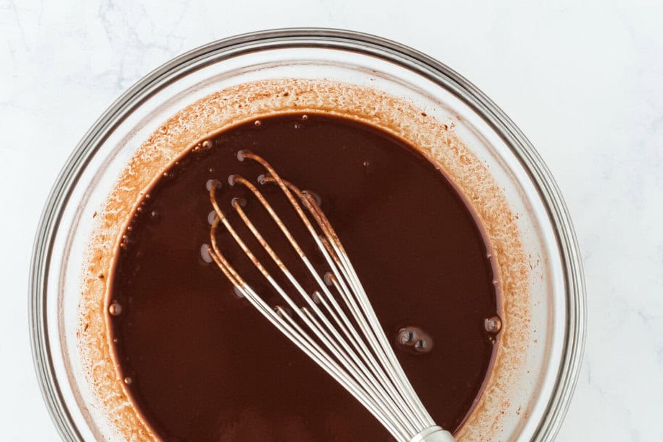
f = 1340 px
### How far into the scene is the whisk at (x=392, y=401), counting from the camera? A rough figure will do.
~48 centimetres

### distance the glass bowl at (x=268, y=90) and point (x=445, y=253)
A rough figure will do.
~10 centimetres

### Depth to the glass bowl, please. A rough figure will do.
~54 centimetres

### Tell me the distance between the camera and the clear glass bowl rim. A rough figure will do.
~52 centimetres

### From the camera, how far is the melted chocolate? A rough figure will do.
~52 centimetres

